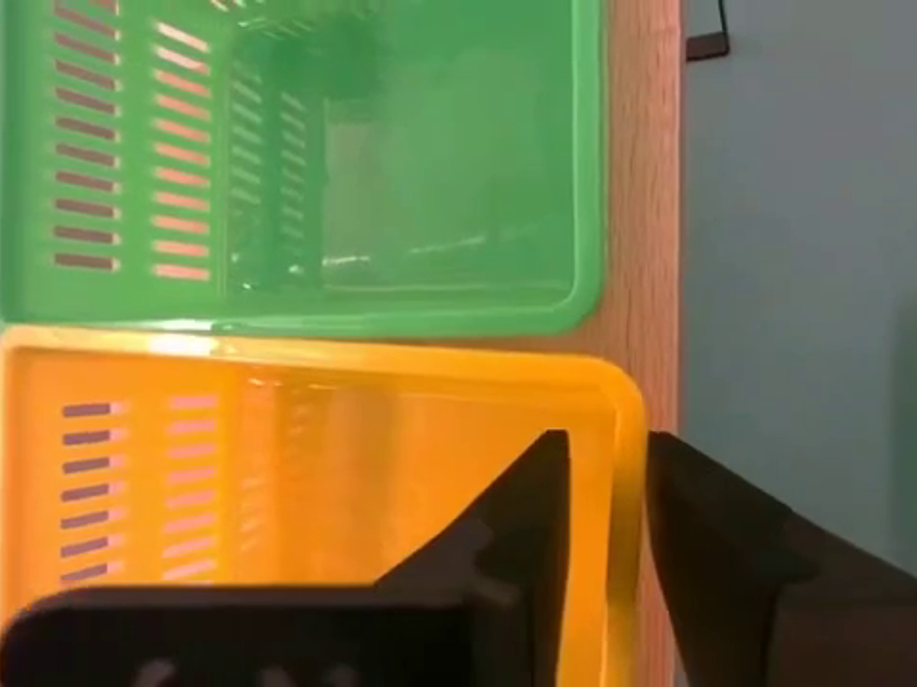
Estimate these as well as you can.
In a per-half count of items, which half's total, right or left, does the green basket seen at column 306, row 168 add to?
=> left
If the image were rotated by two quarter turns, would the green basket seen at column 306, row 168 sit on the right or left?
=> right
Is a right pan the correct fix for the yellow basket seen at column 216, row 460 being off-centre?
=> no
